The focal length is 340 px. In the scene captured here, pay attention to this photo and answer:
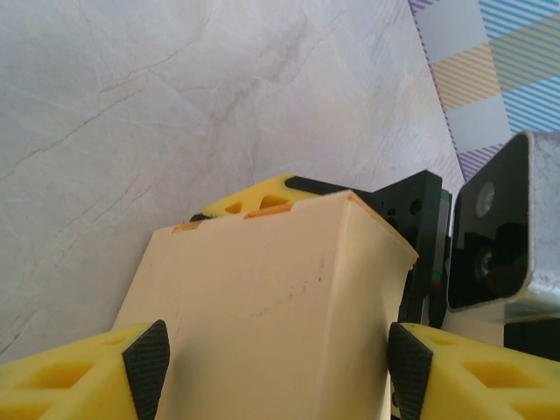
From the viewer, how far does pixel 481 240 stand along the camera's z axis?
0.09m

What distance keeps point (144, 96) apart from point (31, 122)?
0.167 feet

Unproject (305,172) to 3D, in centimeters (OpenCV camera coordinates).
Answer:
(2.2, -2.8, 24.9)

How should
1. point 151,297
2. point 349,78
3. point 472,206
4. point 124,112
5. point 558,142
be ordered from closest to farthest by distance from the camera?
1. point 558,142
2. point 472,206
3. point 151,297
4. point 124,112
5. point 349,78

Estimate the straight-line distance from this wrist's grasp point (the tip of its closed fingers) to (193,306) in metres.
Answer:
0.03

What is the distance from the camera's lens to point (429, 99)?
0.51 metres

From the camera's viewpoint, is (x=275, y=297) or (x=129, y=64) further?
(x=129, y=64)

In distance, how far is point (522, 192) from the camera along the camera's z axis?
0.08 meters

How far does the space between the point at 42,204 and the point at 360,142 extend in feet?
0.87

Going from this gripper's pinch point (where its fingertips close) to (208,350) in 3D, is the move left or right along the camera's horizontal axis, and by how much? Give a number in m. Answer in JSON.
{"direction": "left", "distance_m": 0.019}

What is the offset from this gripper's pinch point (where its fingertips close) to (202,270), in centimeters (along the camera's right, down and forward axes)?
(-2.5, -1.5, 2.1)

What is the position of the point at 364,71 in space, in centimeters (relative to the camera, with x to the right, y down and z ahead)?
(9.2, -14.3, 35.1)

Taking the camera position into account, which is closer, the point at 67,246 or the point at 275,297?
the point at 275,297

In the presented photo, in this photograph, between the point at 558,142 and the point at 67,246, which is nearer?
the point at 558,142

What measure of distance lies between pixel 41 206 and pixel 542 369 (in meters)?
0.15

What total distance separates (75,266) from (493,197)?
0.465ft

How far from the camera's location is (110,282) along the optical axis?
0.14m

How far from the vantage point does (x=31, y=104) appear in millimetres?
127

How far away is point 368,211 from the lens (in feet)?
0.30

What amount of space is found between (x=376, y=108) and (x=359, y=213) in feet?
1.00

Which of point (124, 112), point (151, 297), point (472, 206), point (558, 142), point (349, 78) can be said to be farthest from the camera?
point (349, 78)

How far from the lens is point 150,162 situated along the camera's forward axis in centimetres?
15.9

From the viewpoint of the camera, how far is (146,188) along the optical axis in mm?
156

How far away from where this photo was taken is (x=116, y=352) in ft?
0.23

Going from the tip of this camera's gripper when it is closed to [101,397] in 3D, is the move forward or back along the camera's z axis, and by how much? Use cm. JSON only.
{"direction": "back", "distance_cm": 3.4}

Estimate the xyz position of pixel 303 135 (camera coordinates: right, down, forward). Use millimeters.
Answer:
(21, -56, 254)
